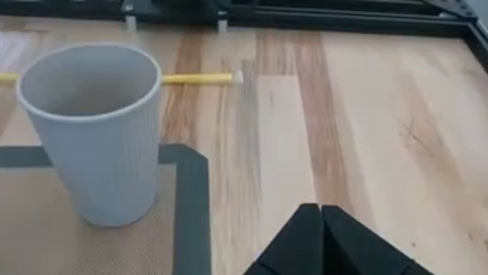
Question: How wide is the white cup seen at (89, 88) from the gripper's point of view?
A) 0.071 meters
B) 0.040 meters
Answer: A) 0.071 meters

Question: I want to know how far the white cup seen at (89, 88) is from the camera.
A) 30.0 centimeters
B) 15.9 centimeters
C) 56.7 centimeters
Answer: A) 30.0 centimeters

